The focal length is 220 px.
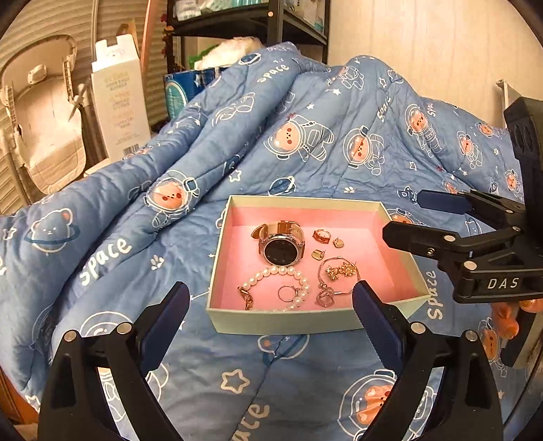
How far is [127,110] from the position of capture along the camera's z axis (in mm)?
355

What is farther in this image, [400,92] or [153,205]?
[400,92]

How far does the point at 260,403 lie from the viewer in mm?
124

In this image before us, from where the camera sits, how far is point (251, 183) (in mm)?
328

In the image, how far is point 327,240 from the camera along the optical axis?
26.6 cm

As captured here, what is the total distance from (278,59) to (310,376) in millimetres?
516

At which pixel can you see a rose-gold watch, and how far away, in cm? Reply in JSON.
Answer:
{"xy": [280, 249], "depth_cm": 22.4}

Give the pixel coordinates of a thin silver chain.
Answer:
(326, 294)

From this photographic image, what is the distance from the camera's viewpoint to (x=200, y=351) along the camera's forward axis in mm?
152

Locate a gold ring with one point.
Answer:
(321, 235)

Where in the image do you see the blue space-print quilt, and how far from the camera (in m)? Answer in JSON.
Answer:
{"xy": [163, 276], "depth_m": 0.205}

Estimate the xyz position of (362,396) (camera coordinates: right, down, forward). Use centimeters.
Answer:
(7.7, 14.7, 12.5)

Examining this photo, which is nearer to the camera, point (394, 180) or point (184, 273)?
point (184, 273)

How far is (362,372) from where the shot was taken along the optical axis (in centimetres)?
14.3

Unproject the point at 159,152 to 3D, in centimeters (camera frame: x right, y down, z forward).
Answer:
(-15.9, -9.7, 27.0)

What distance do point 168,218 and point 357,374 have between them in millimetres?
266

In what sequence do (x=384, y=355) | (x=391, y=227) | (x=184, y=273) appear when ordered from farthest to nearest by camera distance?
(x=184, y=273)
(x=391, y=227)
(x=384, y=355)

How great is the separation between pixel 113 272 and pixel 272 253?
0.17m

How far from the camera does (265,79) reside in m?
0.33

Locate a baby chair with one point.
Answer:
[40,134]

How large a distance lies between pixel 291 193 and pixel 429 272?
0.24 meters

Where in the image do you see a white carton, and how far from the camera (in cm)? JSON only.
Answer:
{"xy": [119, 99], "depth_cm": 32.7}

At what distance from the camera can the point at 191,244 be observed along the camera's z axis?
0.24 metres
